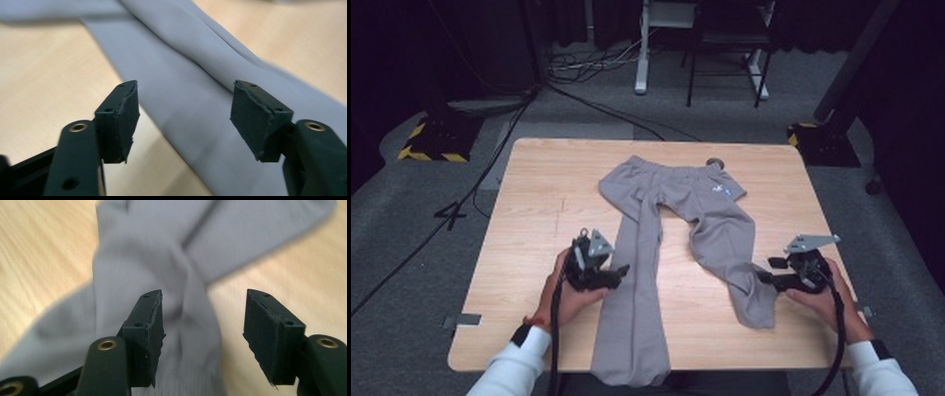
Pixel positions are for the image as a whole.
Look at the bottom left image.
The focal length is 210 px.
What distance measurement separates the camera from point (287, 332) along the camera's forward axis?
67mm

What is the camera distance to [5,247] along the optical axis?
0.568ft

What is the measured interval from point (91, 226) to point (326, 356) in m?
0.180

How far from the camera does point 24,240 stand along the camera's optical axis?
0.572 feet

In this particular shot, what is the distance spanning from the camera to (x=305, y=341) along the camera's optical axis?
0.067 m

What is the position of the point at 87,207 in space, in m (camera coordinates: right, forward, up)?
(-0.074, 0.185, 0.078)

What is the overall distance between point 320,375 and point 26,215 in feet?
0.737

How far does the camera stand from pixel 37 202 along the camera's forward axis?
188mm

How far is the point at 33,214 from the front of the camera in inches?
7.20

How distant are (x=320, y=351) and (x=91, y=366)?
65mm

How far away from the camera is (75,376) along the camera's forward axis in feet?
0.223

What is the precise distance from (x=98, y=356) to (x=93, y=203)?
0.541ft

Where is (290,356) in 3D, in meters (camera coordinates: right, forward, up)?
(0.040, 0.070, -0.020)

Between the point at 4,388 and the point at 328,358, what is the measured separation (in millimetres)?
88

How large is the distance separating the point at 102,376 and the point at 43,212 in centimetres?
18.2

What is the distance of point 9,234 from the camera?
0.579ft

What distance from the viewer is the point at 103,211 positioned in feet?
0.588

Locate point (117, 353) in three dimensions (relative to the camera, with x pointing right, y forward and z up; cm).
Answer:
(-1.7, 6.5, -1.6)
